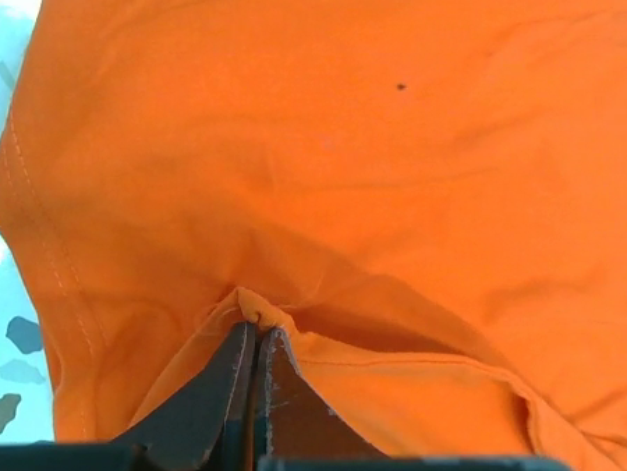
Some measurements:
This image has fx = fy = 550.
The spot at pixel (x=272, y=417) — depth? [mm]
84 mm, roughly.

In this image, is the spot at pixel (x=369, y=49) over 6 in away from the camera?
Yep

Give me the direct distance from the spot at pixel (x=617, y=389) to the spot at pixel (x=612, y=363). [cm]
Just about 1.8 cm.

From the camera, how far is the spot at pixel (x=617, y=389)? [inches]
Estimated at 12.0 in.

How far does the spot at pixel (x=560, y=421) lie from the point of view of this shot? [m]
I'd say 0.287 m.

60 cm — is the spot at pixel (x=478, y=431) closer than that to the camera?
Yep

